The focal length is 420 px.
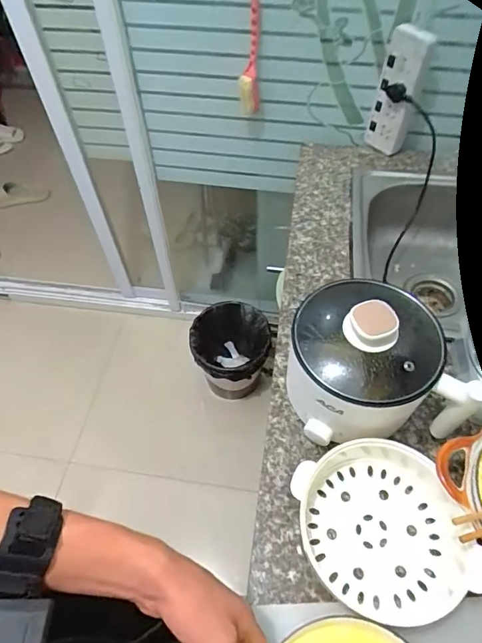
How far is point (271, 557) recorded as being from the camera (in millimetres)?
467

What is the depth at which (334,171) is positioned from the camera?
86.9 cm

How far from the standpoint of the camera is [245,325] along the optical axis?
4.541 ft

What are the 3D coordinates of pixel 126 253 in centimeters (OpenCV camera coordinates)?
(-53.6, -31.7, 198.5)

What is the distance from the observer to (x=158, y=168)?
109.5 cm

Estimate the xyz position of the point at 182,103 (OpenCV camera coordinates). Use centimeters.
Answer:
(-13.2, -48.8, 94.6)

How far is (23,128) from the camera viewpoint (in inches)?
94.04

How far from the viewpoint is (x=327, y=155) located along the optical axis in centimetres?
90.6

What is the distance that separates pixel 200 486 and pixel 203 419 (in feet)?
0.763

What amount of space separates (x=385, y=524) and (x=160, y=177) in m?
0.958

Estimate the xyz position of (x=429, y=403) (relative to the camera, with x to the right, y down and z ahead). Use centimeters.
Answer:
(25.7, 11.2, 57.6)

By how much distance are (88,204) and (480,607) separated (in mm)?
1332

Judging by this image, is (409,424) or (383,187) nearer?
(409,424)

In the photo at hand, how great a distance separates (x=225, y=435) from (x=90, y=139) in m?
0.960

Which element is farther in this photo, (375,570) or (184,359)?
(184,359)

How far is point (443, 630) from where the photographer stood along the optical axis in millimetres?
428

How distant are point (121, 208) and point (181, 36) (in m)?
1.044

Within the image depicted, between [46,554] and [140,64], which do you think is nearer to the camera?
[46,554]

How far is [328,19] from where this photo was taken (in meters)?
0.798

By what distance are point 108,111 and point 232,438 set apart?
997 millimetres

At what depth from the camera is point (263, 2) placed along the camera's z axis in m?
0.776

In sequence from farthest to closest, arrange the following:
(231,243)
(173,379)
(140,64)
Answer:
(231,243) > (173,379) > (140,64)

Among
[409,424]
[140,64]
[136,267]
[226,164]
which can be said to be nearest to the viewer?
[409,424]
